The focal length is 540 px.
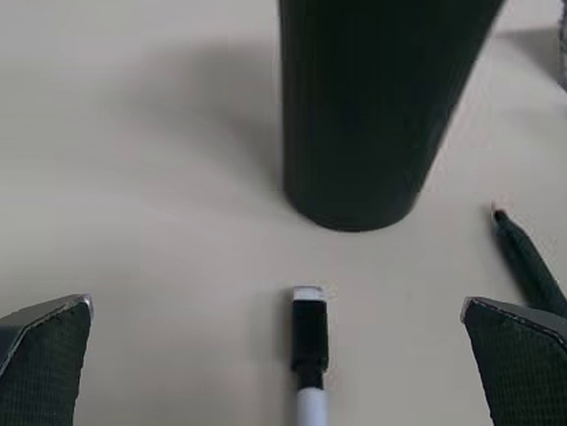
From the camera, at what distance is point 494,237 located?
0.236 m

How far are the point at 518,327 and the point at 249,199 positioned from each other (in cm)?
16.5

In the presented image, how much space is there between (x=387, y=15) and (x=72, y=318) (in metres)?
0.118

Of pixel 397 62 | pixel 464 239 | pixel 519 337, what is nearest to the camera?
pixel 519 337

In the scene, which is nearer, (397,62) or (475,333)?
(475,333)

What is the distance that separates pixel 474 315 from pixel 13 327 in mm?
79

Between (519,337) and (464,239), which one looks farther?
(464,239)

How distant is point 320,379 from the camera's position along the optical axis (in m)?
0.174

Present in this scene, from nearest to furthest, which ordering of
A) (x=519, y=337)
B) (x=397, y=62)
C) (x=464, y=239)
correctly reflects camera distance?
1. (x=519, y=337)
2. (x=397, y=62)
3. (x=464, y=239)

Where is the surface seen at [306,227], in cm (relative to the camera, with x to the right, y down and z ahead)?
(1.0, 0.6, 23.6)

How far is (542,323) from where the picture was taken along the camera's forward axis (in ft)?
0.272

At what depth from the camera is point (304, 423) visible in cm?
16.8

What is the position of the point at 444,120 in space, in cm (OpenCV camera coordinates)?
(5.6, -3.2, 19.9)

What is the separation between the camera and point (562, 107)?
0.299 m

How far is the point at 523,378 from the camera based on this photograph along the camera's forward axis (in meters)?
0.085

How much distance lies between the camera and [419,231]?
0.783 ft

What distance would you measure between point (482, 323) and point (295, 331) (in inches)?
3.56

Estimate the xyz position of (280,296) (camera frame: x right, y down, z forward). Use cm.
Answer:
(-0.1, 3.2, 21.0)

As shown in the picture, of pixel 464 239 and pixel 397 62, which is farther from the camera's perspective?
pixel 464 239

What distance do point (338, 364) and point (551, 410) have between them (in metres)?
0.119

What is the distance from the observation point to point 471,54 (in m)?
0.179

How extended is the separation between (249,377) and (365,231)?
3.29 inches

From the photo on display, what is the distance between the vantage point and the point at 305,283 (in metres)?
0.216
